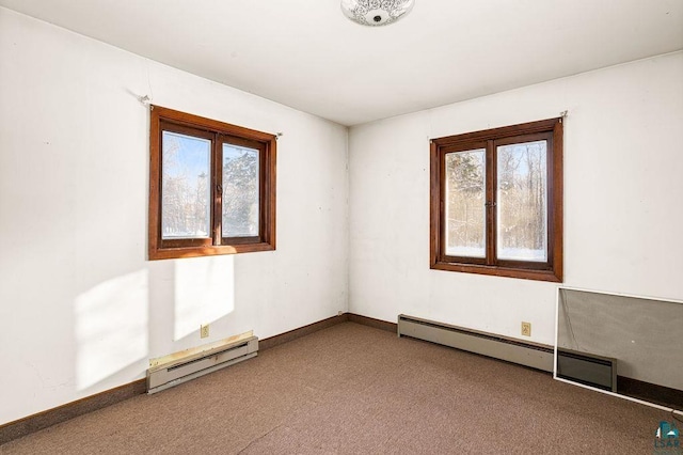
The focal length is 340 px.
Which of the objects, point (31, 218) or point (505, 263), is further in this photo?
point (505, 263)

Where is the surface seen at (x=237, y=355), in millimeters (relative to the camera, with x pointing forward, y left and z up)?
(3111, 956, -1171)

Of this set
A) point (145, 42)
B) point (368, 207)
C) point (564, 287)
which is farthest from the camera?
point (368, 207)

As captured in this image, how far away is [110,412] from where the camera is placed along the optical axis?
2.30 metres

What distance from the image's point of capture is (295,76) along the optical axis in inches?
116

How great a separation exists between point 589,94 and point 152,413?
4118 millimetres

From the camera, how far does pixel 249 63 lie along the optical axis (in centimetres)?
270

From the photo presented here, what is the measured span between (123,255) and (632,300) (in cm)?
385

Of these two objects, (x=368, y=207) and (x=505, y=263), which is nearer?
(x=505, y=263)

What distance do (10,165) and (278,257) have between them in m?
2.19

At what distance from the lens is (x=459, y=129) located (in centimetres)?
355

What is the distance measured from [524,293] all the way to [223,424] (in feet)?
8.89

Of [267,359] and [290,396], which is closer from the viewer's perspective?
[290,396]

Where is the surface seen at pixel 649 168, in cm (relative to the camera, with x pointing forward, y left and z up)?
(256, -233, 45)

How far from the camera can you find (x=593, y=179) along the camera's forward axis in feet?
9.13

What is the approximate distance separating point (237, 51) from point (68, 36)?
107 cm

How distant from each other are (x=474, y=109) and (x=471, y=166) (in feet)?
1.86

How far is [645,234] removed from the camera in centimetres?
257

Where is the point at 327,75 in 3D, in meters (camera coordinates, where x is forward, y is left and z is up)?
(2.91, 0.12, 1.31)

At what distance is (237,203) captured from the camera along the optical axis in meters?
3.36

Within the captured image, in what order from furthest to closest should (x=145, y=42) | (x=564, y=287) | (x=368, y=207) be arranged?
(x=368, y=207) > (x=564, y=287) > (x=145, y=42)

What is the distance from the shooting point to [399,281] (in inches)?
158

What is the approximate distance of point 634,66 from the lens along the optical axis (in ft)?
8.61
